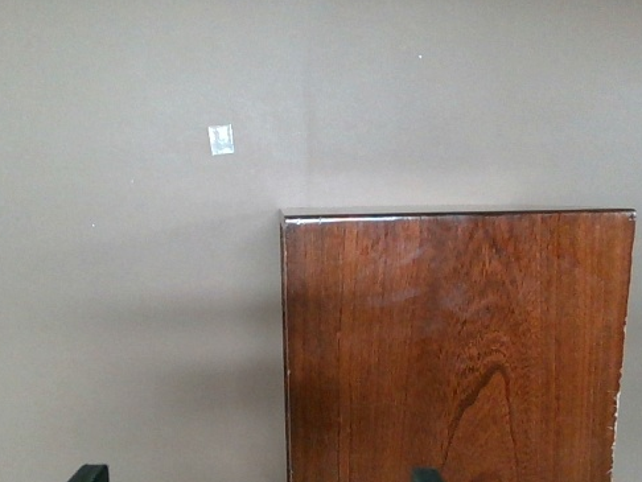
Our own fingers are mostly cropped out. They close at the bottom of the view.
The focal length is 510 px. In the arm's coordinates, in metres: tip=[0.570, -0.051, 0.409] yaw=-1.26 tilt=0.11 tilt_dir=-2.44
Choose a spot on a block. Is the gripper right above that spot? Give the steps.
Block: pixel (455, 338)
Spot straight below the gripper: (268, 271)
Error right in the picture: about 0.138 m
Error up in the picture: about -0.019 m
Picture right, in the arm's axes = (cos(yaw), sin(yaw)) = (cos(-1.26), sin(-1.26)) = (0.306, -0.952)
Picture up, in the arm's axes = (-sin(yaw), cos(yaw)) = (0.952, 0.306)
Move = error right * picture right + error up * picture up = 0.138 * (0.306, -0.952) + (-0.019) * (0.952, 0.306) = (0.024, -0.137) m
Target = tip + move = (0.570, -0.051) + (0.024, -0.137) = (0.594, -0.188) m
Length of the move = sqrt(0.024^2 + (-0.137)^2) = 0.139 m
Lined up (within 0.02 m)? 0.139 >= 0.02, so no
